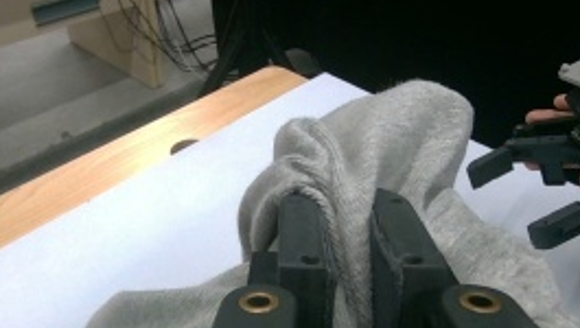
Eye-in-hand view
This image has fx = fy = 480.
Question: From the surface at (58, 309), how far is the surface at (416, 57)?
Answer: roughly 117.1 cm

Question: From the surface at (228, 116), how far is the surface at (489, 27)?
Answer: roughly 79.8 cm

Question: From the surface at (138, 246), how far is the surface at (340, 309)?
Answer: roughly 39.0 cm

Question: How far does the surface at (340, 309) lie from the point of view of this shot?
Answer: roughly 9.3 cm

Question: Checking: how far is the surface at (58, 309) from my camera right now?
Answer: roughly 38.8 cm

